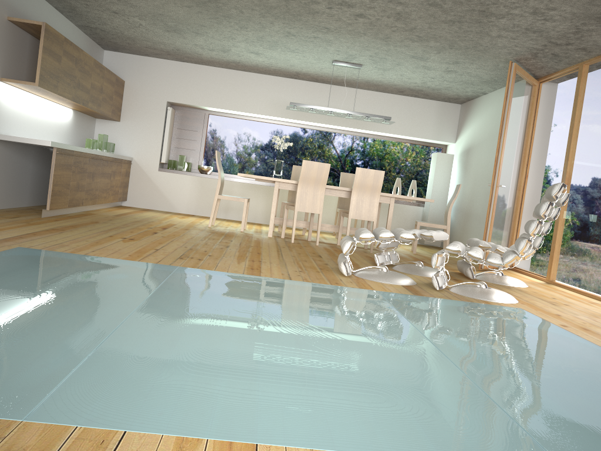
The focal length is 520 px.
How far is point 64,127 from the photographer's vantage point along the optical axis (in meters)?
7.18

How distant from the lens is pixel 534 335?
3028 mm

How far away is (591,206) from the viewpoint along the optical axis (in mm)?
5224

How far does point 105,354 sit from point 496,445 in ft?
4.24

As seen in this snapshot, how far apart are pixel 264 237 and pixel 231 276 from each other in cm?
293

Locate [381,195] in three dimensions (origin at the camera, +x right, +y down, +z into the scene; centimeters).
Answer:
(103, -18, 667)

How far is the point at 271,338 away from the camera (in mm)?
2264

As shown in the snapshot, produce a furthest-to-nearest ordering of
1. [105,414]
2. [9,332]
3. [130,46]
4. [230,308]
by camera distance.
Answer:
1. [130,46]
2. [230,308]
3. [9,332]
4. [105,414]

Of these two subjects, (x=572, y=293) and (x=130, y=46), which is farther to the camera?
(x=130, y=46)

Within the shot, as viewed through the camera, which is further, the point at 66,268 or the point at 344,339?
the point at 66,268

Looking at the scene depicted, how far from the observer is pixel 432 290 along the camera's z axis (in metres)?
4.14

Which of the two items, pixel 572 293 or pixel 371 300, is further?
pixel 572 293

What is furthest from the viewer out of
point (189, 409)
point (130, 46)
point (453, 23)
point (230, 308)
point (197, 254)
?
point (130, 46)

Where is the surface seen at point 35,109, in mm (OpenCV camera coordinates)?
(-3170, -1200, 6223)

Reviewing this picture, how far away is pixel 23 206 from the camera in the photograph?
6.24 metres

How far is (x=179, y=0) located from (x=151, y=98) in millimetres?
3241

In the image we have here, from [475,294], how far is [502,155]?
8.13 ft

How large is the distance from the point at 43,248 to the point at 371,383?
2790 millimetres

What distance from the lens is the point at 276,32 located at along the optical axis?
613 centimetres

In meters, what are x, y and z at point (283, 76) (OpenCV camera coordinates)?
(-0.28, -2.19, 8.54)

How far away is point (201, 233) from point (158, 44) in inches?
125

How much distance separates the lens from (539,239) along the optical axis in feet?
16.5

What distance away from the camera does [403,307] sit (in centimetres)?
333
